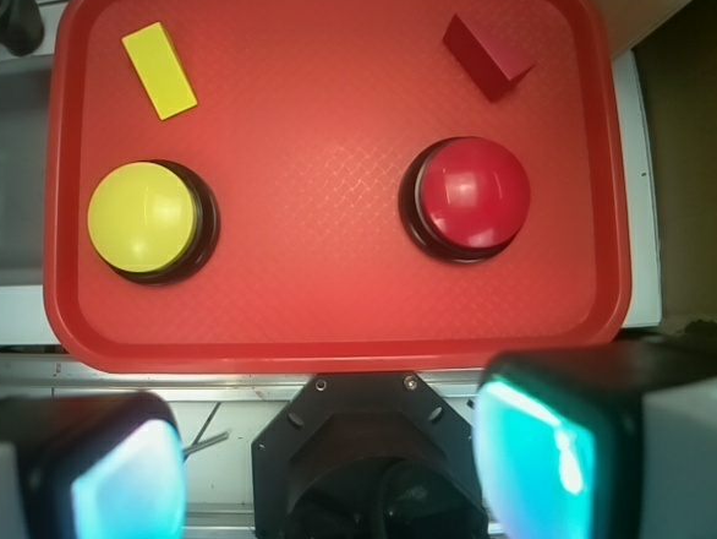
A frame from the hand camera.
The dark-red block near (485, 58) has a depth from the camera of 28.0 centimeters.
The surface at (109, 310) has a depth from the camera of 27.1 centimeters.
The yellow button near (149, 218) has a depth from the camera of 24.5 centimeters.
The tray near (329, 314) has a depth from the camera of 28.2 centimeters.
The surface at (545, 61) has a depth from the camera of 30.7 centimeters.
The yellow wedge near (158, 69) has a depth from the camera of 27.8 centimeters.
